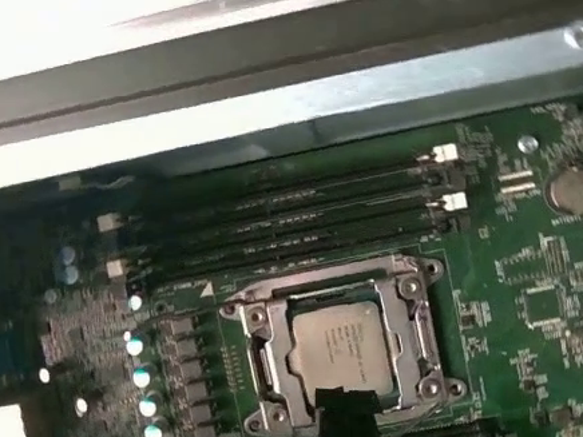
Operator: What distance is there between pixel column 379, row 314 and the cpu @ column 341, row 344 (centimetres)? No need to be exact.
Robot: 2 cm
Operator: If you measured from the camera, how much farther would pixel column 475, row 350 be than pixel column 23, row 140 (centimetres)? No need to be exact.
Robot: 14 cm
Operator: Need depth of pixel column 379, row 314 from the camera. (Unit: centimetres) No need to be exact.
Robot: 24 cm
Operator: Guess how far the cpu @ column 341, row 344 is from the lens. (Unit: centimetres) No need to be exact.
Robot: 24 cm
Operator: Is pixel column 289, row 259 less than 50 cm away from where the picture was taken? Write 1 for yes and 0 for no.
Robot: 1
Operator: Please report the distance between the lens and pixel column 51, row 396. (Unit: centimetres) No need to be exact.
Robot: 25 cm
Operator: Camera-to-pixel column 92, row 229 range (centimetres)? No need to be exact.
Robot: 25 cm
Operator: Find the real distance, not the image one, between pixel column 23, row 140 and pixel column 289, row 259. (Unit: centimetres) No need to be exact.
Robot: 16 cm
